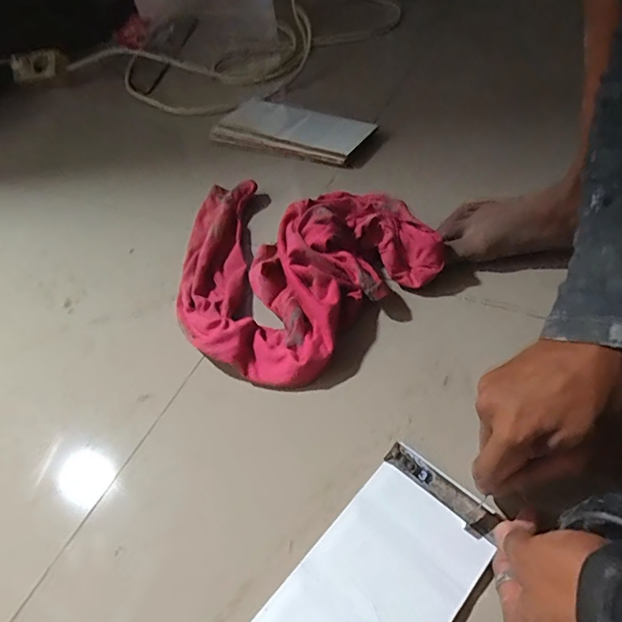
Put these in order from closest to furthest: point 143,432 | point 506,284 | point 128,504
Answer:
1. point 128,504
2. point 143,432
3. point 506,284

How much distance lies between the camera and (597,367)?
0.29m

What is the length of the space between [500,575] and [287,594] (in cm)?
14.5

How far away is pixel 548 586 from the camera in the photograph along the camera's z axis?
0.794ft

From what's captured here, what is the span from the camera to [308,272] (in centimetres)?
46.1

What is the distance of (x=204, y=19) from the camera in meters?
1.11

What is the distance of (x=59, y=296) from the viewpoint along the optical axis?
1.769 feet

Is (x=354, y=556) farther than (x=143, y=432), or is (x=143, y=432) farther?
(x=143, y=432)

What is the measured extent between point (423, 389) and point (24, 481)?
0.36 meters

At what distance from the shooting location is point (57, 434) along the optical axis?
0.42 meters

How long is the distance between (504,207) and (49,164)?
97.1 centimetres

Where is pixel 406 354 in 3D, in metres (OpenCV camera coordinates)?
(0.095, 0.043, 0.459)

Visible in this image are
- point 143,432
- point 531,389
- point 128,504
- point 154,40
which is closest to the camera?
point 531,389

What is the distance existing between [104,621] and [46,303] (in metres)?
0.35

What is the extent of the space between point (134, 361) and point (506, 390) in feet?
1.18

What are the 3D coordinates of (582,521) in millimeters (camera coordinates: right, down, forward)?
(157, 122, 268)

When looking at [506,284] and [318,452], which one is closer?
[318,452]

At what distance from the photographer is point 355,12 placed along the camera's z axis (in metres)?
1.00

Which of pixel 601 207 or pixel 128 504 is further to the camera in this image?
pixel 128 504

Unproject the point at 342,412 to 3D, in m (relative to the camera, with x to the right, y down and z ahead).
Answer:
(0.029, 0.093, 0.424)

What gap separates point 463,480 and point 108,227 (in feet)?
2.92

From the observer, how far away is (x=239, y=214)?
609mm

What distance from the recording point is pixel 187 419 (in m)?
0.43
